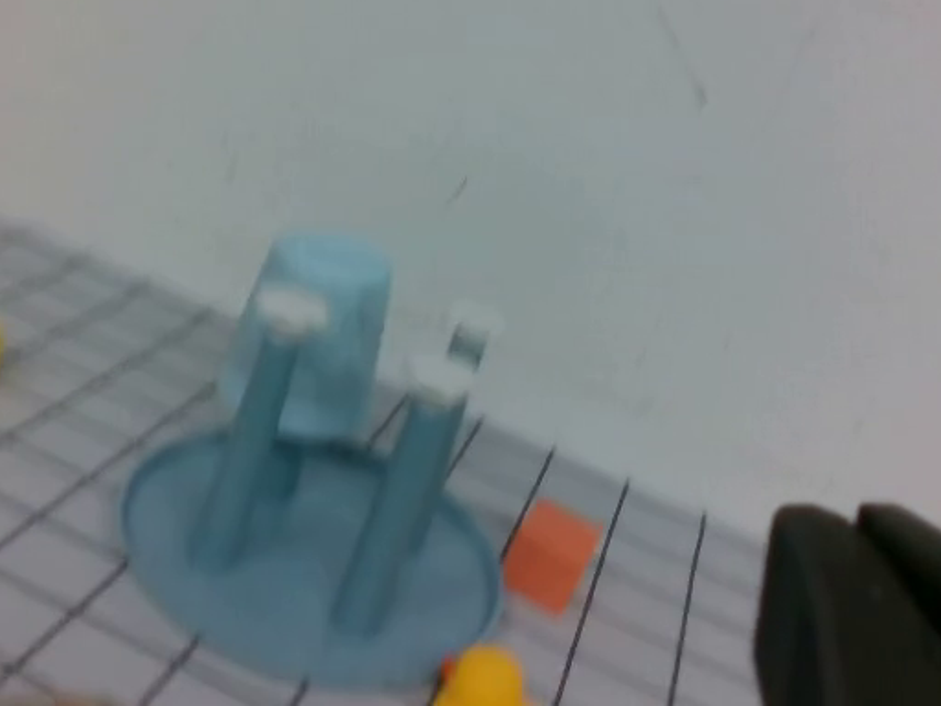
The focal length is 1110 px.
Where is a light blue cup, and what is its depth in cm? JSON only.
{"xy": [344, 269], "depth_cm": 44.4}
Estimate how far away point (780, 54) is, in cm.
51.1
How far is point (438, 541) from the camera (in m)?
0.50
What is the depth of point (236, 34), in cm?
59.3
